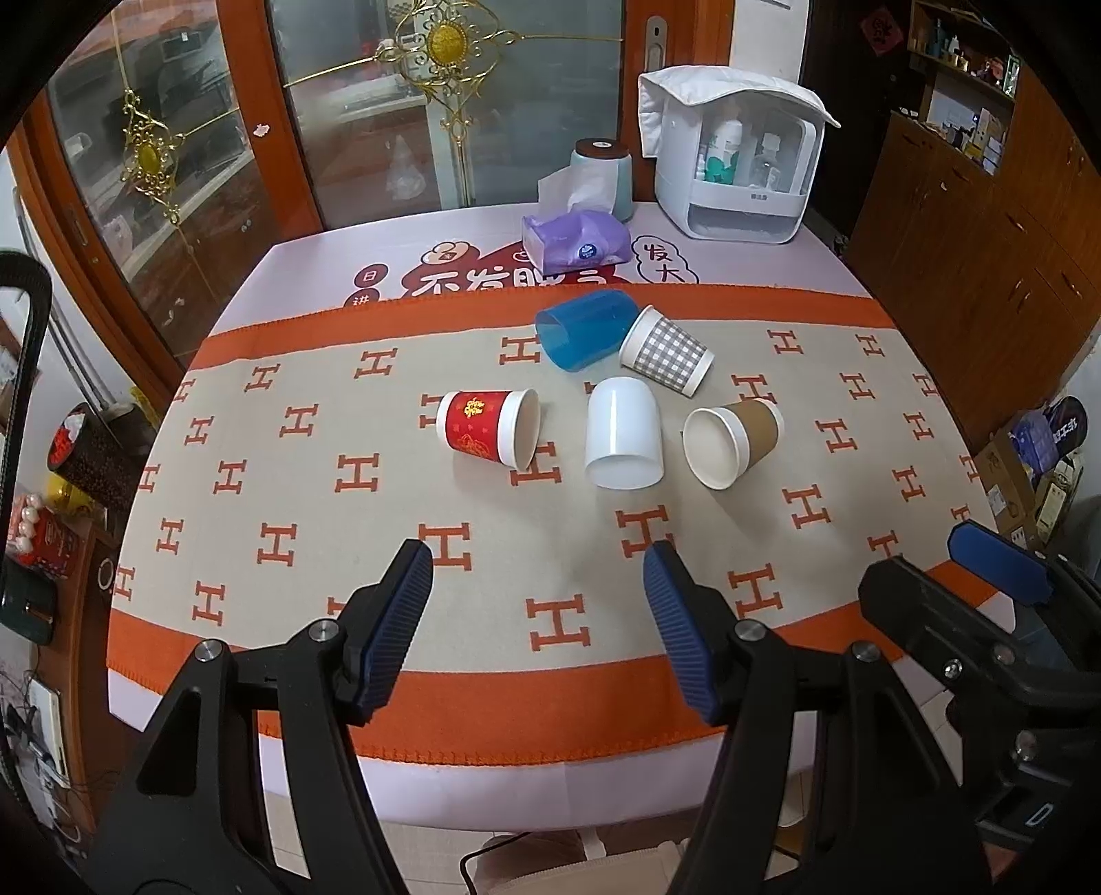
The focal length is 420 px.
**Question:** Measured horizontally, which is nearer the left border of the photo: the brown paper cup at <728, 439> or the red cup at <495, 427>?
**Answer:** the red cup

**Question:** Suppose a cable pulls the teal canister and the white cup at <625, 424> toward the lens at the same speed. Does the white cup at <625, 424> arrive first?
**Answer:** yes

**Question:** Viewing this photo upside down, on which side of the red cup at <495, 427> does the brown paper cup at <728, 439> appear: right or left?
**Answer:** left

